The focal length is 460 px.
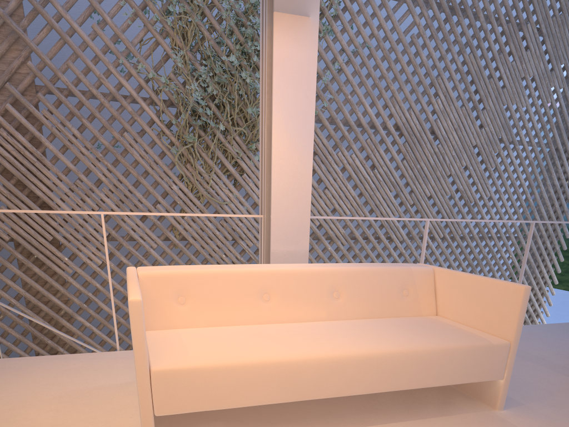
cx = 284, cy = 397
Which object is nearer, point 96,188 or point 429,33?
point 96,188

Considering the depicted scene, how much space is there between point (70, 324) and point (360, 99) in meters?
2.50

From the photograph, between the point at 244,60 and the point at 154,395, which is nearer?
the point at 154,395

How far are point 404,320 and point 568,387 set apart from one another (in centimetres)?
61

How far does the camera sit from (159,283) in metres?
1.23

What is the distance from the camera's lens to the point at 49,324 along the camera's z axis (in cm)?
288

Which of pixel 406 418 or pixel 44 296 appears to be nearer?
pixel 406 418

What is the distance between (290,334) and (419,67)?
3242mm

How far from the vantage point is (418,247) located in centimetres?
388

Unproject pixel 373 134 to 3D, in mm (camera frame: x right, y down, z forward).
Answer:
(639, -1898, 3299)

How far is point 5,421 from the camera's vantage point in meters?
1.16

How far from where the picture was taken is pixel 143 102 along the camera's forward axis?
2.66m

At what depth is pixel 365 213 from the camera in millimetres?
3503

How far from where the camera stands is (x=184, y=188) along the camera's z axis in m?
2.91

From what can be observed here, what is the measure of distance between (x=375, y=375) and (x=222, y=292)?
493mm

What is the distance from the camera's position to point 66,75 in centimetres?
364

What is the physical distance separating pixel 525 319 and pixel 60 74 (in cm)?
441

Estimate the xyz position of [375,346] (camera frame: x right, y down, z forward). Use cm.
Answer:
(22, -13, 112)

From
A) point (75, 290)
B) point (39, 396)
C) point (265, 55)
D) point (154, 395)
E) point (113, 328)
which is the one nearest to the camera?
point (154, 395)

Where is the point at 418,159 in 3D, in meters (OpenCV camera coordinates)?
(1.03, -1.83, 3.52)

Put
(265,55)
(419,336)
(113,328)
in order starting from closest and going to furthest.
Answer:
1. (419,336)
2. (265,55)
3. (113,328)

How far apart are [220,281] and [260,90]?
2.66 feet

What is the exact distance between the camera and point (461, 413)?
4.17 ft
